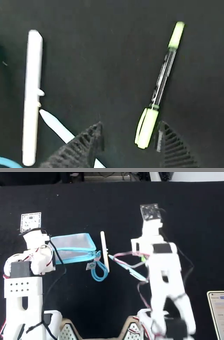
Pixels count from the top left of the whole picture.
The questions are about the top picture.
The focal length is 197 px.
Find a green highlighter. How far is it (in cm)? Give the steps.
Location: (160, 85)
Opposite edges: (139, 147), (177, 22)
Span in pixels = √((177 - 139)² + (147 - 22)²) = 131 px
Actual span ≈ 14.2 cm
Distance = focal length · actual span / span in pixels = 197 · 14.2 / 131 = 21.4 cm
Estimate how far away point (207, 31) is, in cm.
21.7
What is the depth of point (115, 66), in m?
0.219
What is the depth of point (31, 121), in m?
0.208
